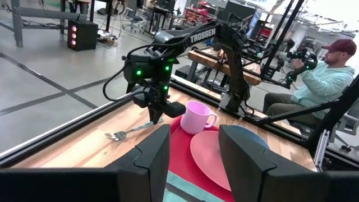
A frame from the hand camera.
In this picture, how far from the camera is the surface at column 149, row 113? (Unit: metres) ~0.6 m
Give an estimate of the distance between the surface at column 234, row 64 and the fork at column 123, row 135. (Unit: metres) ~0.5 m
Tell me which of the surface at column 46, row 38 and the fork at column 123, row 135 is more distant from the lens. the surface at column 46, row 38
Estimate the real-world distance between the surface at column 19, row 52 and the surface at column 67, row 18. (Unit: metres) ~1.0 m
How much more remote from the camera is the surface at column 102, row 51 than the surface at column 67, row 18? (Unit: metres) ~0.5 m
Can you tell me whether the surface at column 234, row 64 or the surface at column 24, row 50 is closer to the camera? the surface at column 234, row 64
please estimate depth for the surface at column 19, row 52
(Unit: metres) ~2.5 m
